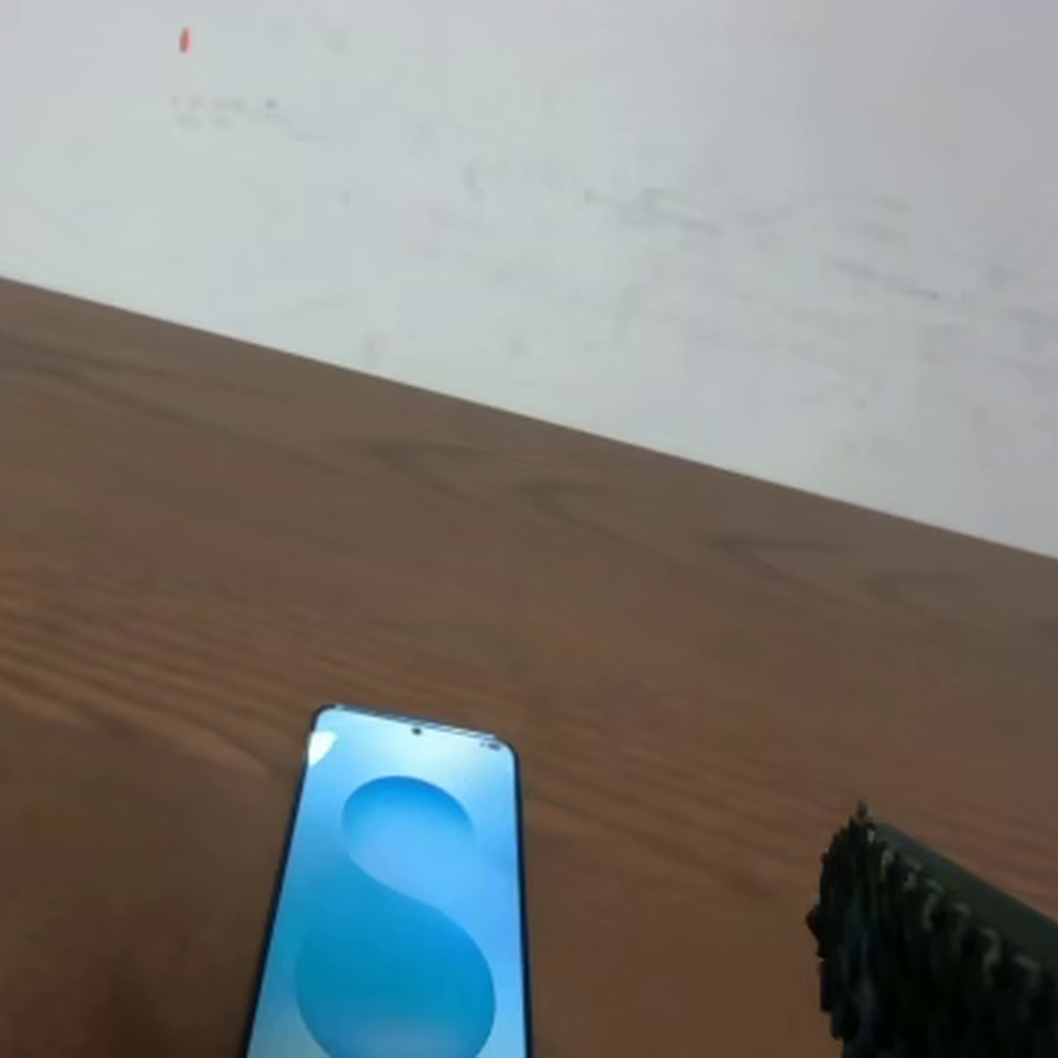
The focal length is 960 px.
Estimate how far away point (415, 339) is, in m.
0.592
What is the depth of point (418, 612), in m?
0.412
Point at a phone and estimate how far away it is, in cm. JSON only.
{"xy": [392, 959], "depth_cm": 26.3}
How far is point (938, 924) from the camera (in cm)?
7.6
